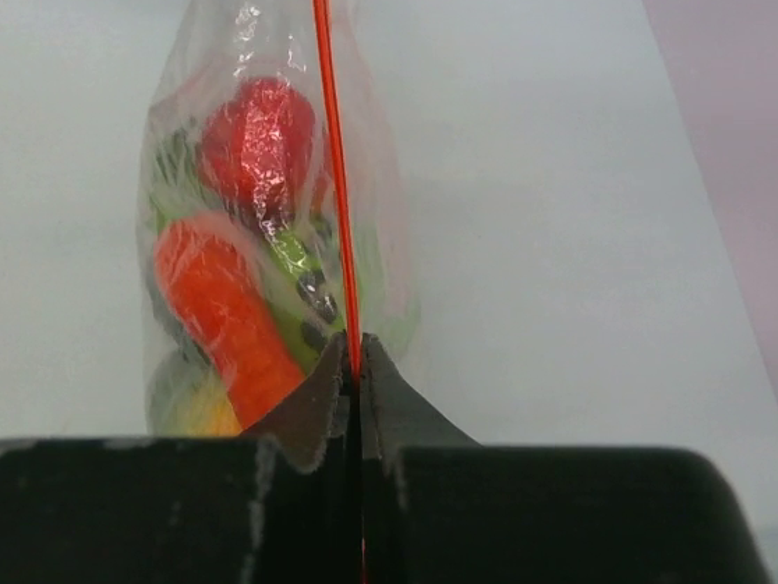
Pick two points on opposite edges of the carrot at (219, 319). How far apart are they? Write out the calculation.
Physical span ≈ 3.1 cm
Edges: (191, 334), (261, 299)
Apparent span = sqrt((261 - 191)^2 + (334 - 299)^2) = 78 px
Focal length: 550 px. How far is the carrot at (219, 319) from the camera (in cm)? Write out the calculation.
Distance from the camera = focal length * physical span / apparent span = 550 * 3.1 / 78 = 21.9 cm
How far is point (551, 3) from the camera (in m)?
0.498
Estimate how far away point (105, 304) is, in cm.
31.2
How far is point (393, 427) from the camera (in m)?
0.084
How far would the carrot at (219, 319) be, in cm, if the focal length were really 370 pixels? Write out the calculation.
Distance from the camera = focal length * physical span / apparent span = 370 * 3.1 / 78 = 14.7 cm
